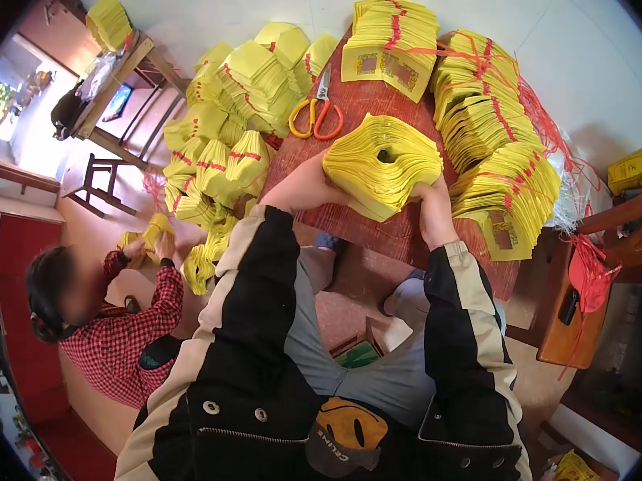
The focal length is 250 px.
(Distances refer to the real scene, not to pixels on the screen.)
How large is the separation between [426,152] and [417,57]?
0.730ft

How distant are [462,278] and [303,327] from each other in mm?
282

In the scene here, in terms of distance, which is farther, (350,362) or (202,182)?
(202,182)

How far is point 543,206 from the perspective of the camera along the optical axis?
1.034 feet

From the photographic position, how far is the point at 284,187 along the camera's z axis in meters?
0.359

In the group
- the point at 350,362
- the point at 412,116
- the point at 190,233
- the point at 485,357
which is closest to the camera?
the point at 485,357

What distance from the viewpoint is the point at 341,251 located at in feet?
2.984

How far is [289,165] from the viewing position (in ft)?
1.636

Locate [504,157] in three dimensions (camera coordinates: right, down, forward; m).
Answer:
(0.325, -0.149, 0.328)

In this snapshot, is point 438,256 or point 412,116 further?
point 412,116

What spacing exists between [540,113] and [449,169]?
1.312 feet

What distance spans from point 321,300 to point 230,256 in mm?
639

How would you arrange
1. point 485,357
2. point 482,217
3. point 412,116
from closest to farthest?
point 485,357, point 482,217, point 412,116

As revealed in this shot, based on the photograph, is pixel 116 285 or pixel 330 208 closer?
pixel 330 208

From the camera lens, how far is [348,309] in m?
0.912

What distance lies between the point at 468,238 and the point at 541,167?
0.764 feet

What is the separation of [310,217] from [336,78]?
352 mm

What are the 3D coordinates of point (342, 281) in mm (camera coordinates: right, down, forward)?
(82, 157, 936)

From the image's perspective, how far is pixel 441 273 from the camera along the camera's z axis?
0.344 metres

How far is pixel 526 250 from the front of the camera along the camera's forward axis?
32.3 cm

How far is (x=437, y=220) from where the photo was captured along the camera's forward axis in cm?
35.3

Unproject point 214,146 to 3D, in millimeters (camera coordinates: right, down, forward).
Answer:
(-364, -320, 742)

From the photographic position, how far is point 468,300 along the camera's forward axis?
0.303 m
